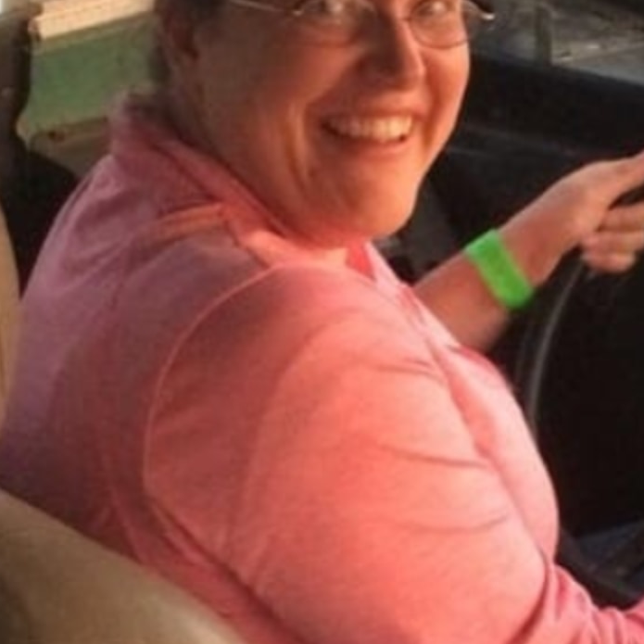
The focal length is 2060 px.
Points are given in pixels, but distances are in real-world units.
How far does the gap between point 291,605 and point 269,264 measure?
19 centimetres

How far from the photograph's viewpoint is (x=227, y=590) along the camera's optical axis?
1158mm

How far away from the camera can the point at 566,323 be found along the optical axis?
222 centimetres

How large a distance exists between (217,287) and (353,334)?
80mm

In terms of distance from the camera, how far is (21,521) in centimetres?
105

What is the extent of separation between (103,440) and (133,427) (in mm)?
30

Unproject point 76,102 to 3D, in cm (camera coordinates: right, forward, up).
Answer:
(-27, 235, 24)

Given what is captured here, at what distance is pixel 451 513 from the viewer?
3.72 feet

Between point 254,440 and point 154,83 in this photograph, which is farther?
point 154,83

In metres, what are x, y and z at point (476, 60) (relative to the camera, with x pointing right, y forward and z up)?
(0.19, 2.51, 0.31)

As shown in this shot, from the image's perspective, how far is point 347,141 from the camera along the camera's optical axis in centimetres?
127

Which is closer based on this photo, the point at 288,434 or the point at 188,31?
the point at 288,434

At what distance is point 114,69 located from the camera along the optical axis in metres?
2.38

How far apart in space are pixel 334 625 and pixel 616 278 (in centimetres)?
112

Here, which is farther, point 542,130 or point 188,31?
point 542,130

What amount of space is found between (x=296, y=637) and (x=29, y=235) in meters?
1.25

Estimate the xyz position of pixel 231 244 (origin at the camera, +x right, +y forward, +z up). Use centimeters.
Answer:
(-5, 120, 4)

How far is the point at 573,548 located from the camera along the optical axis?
5.27ft

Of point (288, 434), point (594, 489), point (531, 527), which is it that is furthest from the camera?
point (594, 489)

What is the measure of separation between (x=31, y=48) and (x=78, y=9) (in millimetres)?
80

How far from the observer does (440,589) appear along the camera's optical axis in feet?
3.69

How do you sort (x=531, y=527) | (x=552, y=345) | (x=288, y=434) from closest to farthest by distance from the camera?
(x=288, y=434)
(x=531, y=527)
(x=552, y=345)

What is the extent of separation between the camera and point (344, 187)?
1.27 metres
